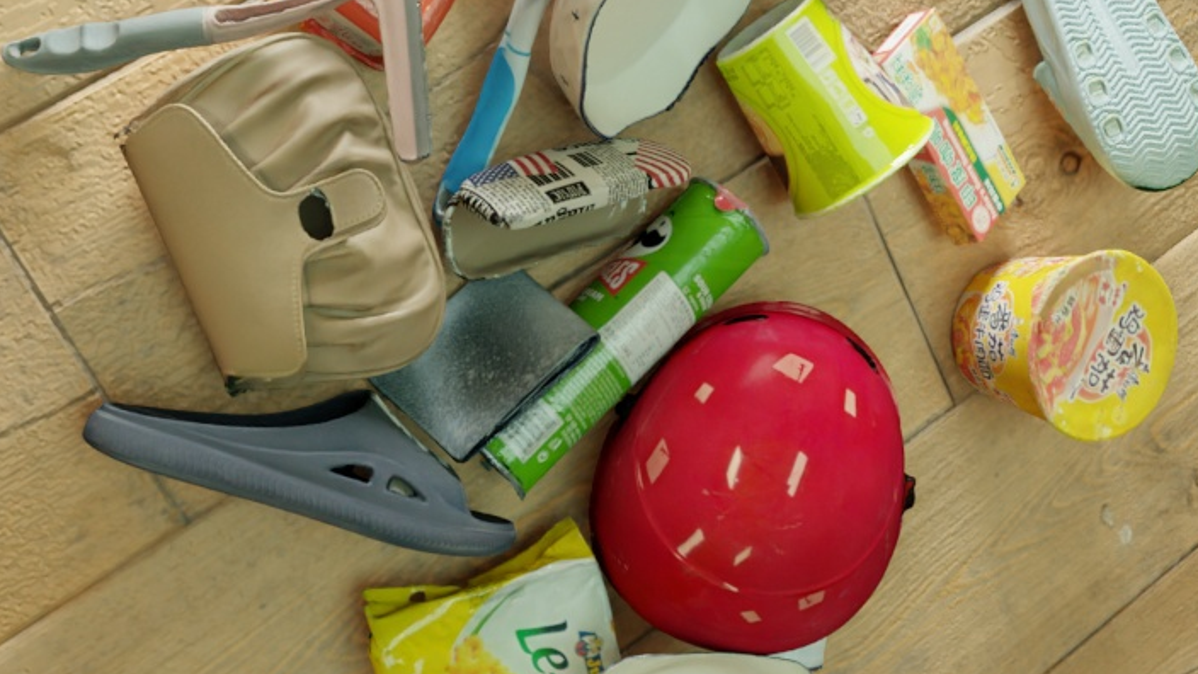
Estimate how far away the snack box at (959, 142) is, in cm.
112.3
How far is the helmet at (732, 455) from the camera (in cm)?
99.8
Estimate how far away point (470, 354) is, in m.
0.962
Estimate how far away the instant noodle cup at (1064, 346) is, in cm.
115.1
